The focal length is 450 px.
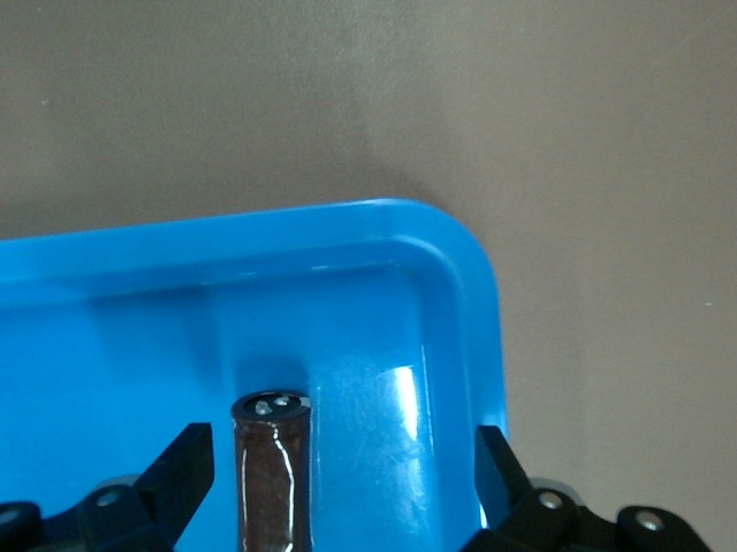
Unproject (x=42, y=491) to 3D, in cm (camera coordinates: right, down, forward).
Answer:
(-13.6, 8.7, 18.3)

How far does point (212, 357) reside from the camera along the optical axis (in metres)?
0.18

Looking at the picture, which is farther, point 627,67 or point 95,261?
point 627,67

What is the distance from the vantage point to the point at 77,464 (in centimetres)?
18.2

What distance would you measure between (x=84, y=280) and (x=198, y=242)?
0.144ft

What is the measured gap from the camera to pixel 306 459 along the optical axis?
0.553 feet

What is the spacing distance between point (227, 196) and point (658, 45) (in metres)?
0.18

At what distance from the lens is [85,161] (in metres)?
0.17

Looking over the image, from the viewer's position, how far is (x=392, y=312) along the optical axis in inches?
7.03

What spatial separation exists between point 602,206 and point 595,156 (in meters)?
0.02

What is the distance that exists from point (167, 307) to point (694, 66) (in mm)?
226

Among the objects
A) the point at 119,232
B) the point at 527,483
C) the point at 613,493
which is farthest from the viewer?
the point at 613,493

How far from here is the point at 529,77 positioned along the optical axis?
0.560 feet

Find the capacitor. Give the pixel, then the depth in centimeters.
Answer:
(273, 472), 16.2 centimeters

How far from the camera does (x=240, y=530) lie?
16.8 centimetres

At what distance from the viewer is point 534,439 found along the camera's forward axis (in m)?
0.19

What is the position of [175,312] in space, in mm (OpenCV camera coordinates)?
(-78, 12, 175)

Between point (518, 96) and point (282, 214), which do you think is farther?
point (518, 96)

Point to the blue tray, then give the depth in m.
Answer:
(346, 213), 0.144 m
